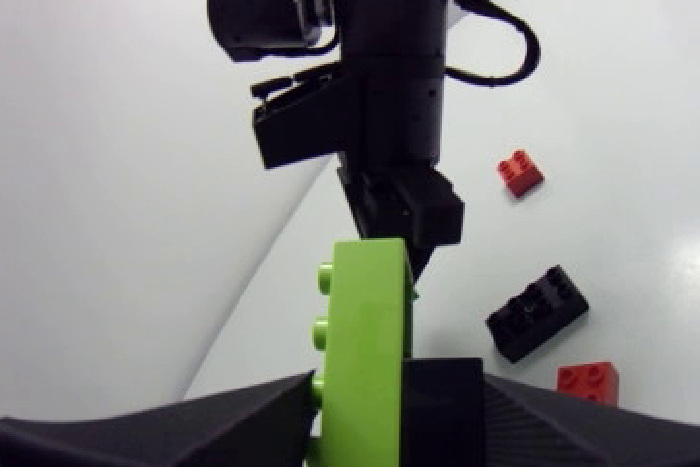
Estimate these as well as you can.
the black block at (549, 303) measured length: 5.9 centimetres
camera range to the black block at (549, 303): 25.7 centimetres
